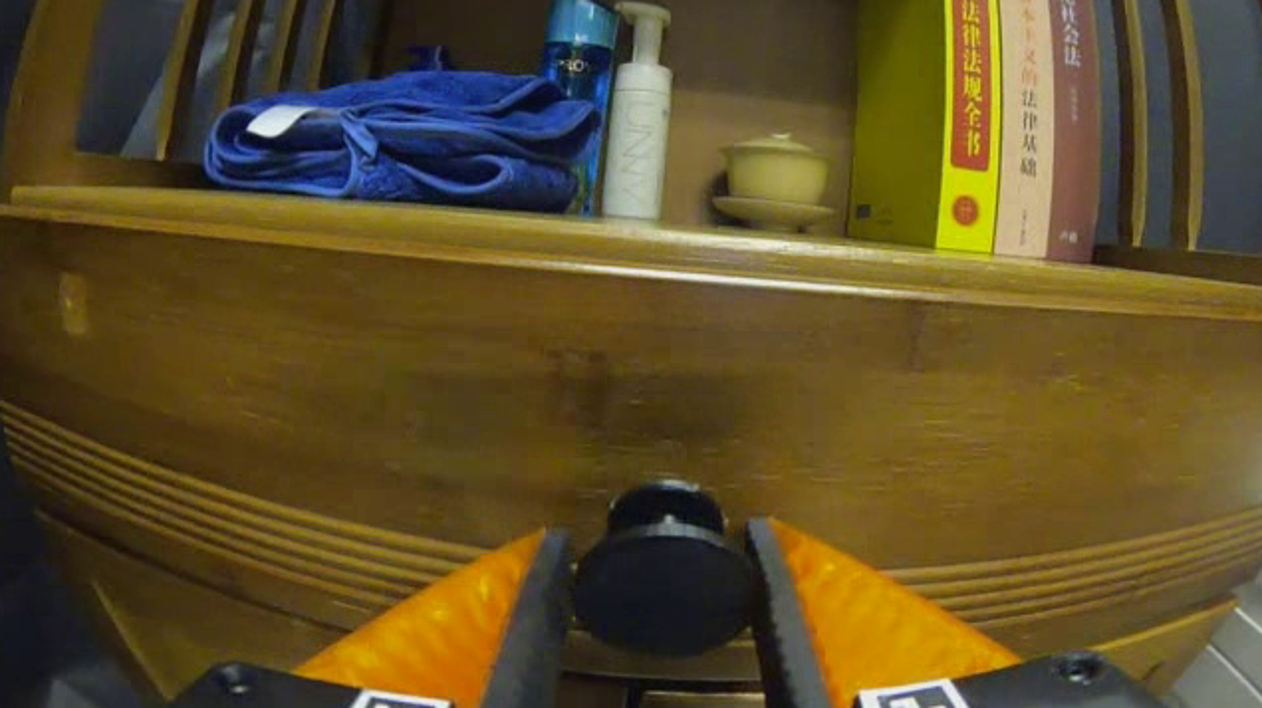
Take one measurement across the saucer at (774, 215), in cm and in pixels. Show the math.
Physical size ≈ 7.3 cm
Edges: (718, 209), (818, 220)
Size in the image = √((818 − 718)² + (220 − 209)²) = 101 px
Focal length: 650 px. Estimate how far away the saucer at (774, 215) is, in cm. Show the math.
Distance from the camera = focal length × physical size ÷ size in the image = 650 × 7.3 ÷ 101 = 47.0 cm
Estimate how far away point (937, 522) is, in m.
0.156
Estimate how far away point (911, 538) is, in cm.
15.6
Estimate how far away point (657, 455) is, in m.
0.154
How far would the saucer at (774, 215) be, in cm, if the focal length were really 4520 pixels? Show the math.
Distance from the camera = focal length × physical size ÷ size in the image = 4520 × 7.3 ÷ 101 = 326.7 cm
